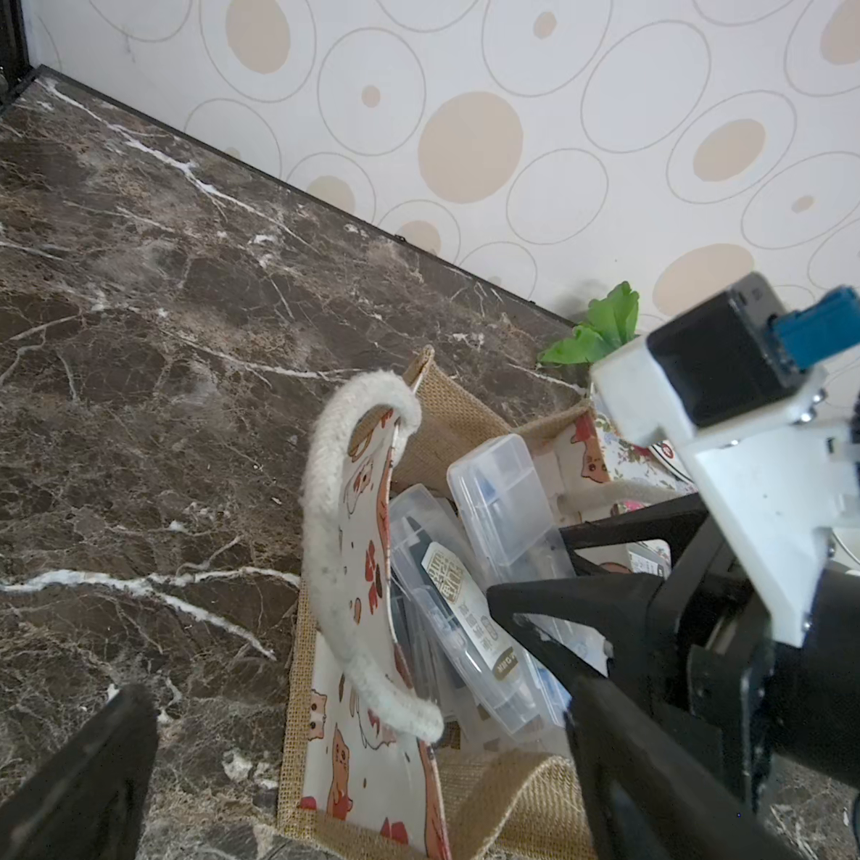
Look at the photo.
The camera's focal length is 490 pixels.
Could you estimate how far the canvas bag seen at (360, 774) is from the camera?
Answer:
0.228 meters
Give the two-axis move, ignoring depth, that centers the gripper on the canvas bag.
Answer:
0.000 meters left, 0.148 meters down
